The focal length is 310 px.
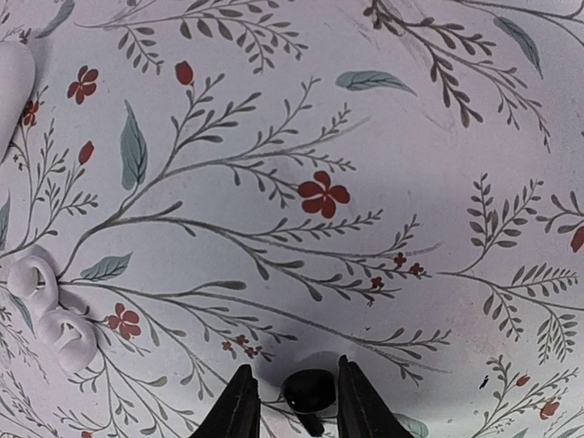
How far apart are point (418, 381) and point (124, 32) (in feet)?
0.56

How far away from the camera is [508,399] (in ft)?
0.30

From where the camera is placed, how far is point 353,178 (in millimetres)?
91

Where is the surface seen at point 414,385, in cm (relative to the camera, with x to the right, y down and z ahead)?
(4.3, 6.0, 9.4)

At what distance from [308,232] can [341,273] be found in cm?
1.6

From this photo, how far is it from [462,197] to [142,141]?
0.11 meters

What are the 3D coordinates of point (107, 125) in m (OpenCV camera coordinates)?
(-0.069, -0.034, 0.098)

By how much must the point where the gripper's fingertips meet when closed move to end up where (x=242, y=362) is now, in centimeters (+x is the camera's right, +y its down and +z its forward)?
(-1.9, -0.2, 0.6)

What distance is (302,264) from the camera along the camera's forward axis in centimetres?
9.5

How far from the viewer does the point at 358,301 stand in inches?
3.70

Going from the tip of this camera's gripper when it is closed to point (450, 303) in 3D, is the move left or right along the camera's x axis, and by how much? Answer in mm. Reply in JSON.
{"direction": "right", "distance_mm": 50}

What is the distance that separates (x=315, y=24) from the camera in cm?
8.9

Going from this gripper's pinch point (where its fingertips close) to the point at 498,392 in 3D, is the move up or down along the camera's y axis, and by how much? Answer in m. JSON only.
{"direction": "down", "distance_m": 0.017}

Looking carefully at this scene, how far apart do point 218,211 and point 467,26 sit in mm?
107

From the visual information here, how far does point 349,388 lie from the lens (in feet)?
0.26

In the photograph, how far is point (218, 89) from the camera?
9.3 centimetres

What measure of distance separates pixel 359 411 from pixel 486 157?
0.08 metres

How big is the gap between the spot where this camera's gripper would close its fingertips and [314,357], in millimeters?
9

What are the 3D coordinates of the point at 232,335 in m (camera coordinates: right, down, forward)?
(-0.021, 0.040, 0.099)

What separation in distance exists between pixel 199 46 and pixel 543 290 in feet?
0.50

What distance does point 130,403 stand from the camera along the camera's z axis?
0.350ft

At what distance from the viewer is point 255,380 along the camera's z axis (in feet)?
0.32
